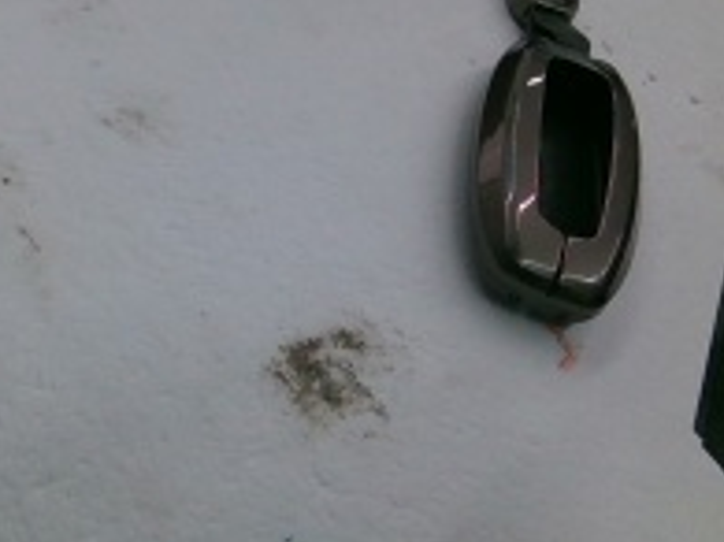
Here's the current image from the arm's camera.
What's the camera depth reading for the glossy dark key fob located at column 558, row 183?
I'd say 7.7 inches.
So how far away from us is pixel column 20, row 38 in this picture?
Looks like 7.3 inches.
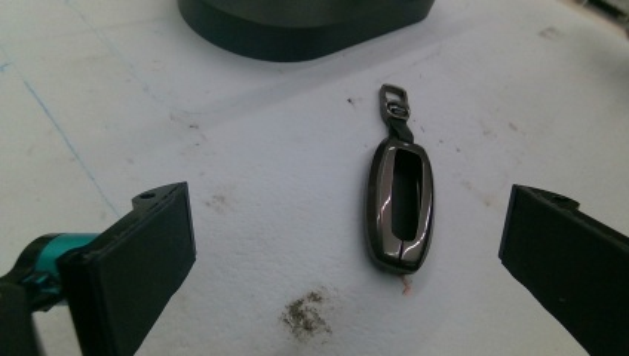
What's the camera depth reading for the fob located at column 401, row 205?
I'd say 7.2 inches.
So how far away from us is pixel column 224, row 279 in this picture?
Looks like 6.0 inches.
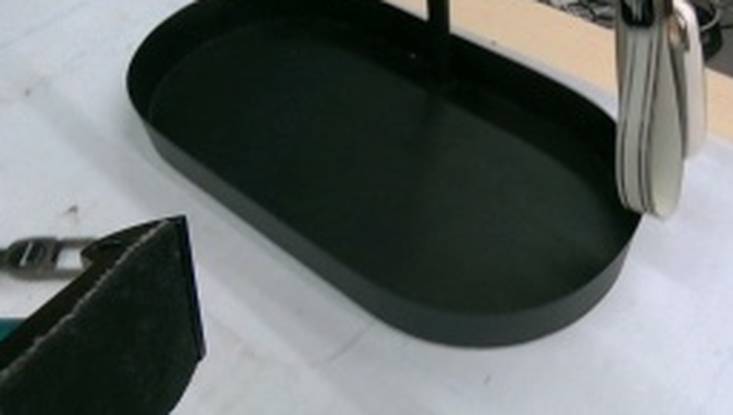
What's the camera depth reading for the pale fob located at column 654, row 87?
I'd say 8.9 inches.
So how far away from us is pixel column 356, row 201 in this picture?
Looks like 12.3 inches.
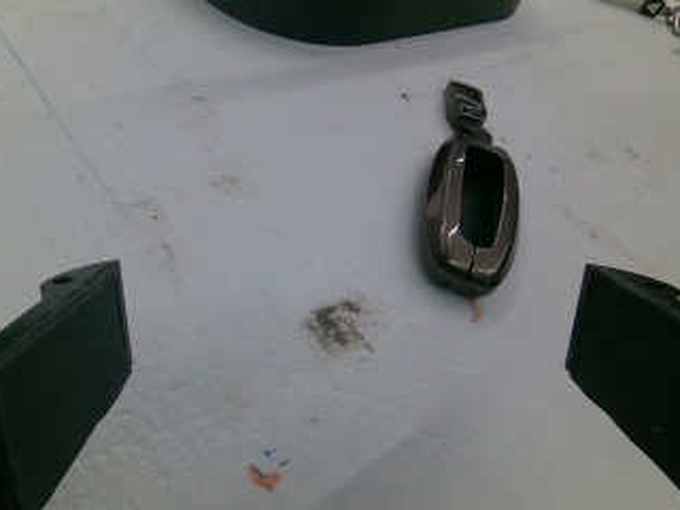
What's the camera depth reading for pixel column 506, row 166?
I'd say 8.4 inches.
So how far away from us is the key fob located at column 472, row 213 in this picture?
Looks like 7.7 inches.
